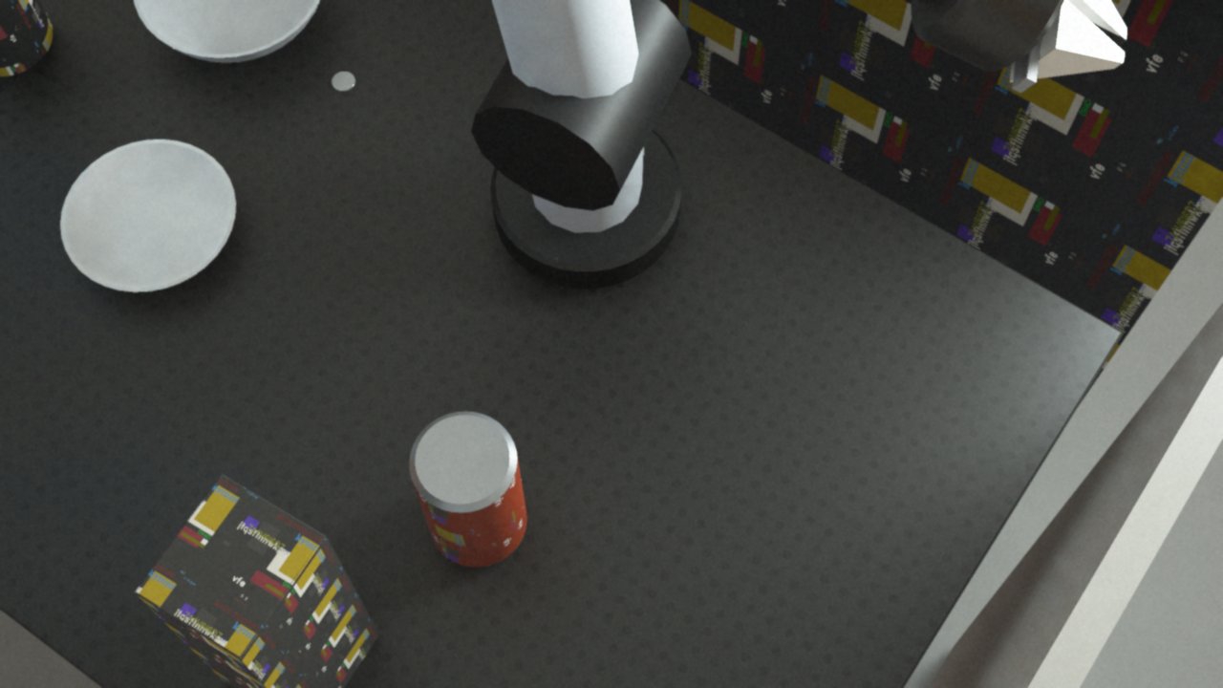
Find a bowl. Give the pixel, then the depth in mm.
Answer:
(148, 215), 1176 mm

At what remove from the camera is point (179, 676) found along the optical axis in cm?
103.6

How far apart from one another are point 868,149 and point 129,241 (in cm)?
67.5

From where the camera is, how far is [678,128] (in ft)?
3.969

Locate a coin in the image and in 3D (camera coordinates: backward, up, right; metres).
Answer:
(343, 81), at (-1.226, 0.203, -0.207)

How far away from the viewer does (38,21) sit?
47.71 inches

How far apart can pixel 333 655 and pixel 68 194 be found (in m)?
0.416

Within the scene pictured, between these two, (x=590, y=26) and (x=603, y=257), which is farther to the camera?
(x=603, y=257)

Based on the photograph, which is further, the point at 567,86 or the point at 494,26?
the point at 494,26

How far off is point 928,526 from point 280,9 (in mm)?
639

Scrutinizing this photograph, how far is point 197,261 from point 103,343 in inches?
3.47

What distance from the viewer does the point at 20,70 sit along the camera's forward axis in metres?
1.225

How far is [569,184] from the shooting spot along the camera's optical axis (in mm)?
1034

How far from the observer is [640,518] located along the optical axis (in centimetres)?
108.0

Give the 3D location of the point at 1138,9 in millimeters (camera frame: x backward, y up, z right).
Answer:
(-1123, 237, 373)

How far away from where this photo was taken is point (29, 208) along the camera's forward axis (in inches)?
46.58

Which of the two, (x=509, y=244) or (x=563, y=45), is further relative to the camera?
(x=509, y=244)

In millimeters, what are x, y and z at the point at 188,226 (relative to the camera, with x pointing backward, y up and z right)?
(-1171, 86, -312)

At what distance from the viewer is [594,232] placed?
3.716ft
